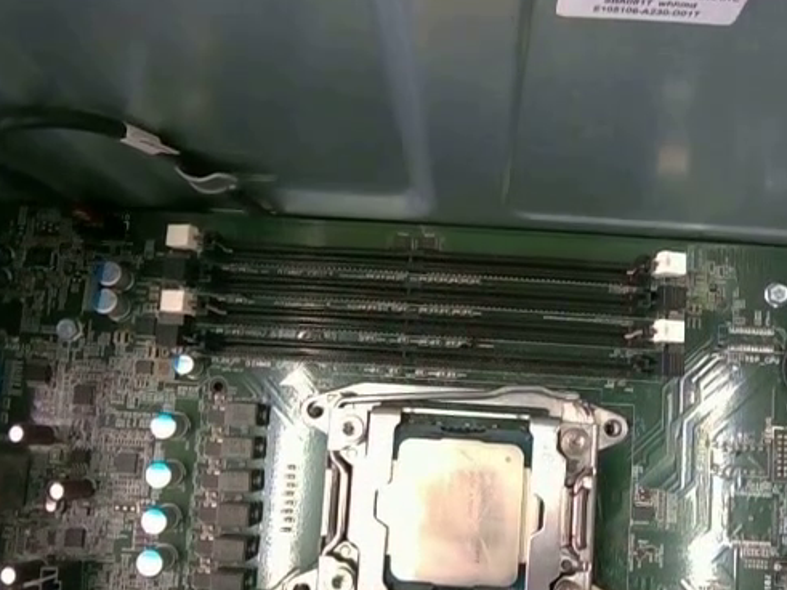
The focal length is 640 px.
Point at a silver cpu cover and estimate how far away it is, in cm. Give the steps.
Position in the image: (464, 489)
Edge pixels: (324, 504), (594, 514)
Size in pixels = √((594 − 324)² + (514 − 504)²) = 270 px
True size ≈ 8.3 cm
Depth = focal length × true size / size in pixels = 640 × 8.3 / 270 = 19.7 cm
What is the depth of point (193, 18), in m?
0.12
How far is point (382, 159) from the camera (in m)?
0.17
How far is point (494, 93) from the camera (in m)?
0.13
